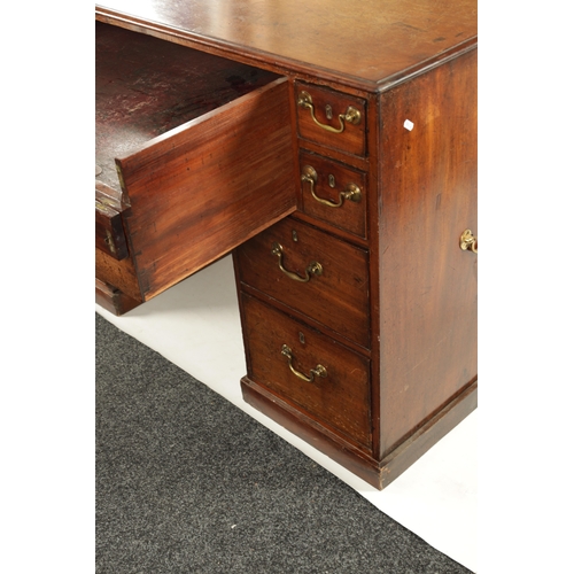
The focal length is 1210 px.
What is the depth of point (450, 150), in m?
2.022
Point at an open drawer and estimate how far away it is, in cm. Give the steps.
Position in the image: (183, 158)
Endpoints: (164, 289), (196, 51)
Size in pixels = √((196 − 164)² + (289 − 51)²) = 240 px
Real size ≈ 37.5 cm
Distance = focal length × real size ÷ size in pixels = 1210 × 37.5 ÷ 240 = 189.1 cm
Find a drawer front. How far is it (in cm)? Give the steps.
Position in the image: (303, 363)
Endpoints: (241, 301), (370, 424)
Size in pixels = √((370 − 241)² + (424 − 301)²) = 178 px
Real size ≈ 33.6 cm
Distance = focal length × real size ÷ size in pixels = 1210 × 33.6 ÷ 178 = 228.4 cm
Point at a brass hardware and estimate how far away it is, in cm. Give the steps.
Position in the image: (342, 117)
Endpoints: (297, 102), (359, 123)
Size in pixels = √((359 − 297)² + (123 − 102)²) = 65 px
Real size ≈ 10.1 cm
Distance = focal length × real size ÷ size in pixels = 1210 × 10.1 ÷ 65 = 188.0 cm
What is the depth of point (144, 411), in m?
2.498
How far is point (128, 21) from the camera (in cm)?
210.2
